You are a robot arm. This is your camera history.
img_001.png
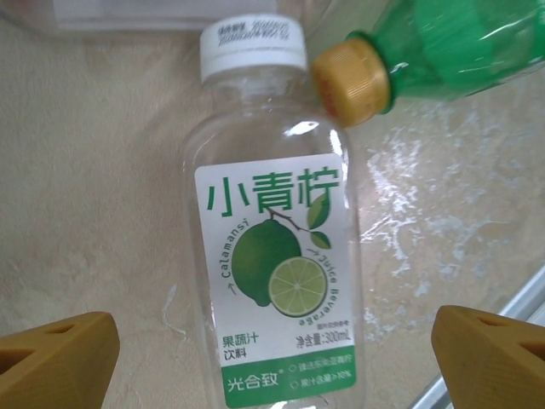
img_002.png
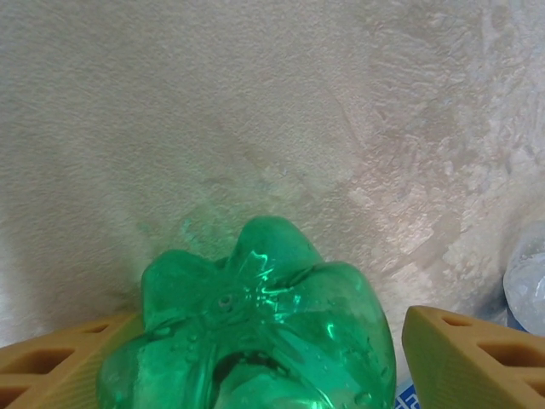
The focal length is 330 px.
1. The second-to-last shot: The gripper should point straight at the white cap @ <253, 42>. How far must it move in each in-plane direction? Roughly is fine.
Shift it 6mm left and 72mm up.
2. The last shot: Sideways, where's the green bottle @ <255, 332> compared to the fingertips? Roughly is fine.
Roughly 3mm left.
